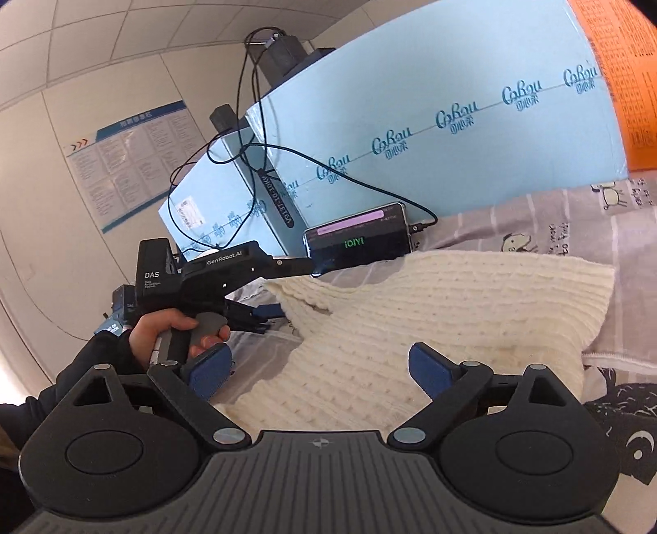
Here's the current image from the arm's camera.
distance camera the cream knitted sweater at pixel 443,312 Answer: 21.0 cm.
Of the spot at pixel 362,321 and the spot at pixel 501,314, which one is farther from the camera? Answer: The spot at pixel 362,321.
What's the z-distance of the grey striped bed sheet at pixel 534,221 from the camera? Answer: 25.6 cm.
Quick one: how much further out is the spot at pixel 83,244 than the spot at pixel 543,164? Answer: 136.9 cm.
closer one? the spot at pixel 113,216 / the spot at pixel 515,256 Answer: The spot at pixel 515,256.
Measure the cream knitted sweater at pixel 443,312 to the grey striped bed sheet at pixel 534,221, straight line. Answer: 16.1 cm.
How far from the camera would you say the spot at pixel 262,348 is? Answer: 34.1 cm.
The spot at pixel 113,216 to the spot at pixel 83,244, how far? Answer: 30.3 cm.
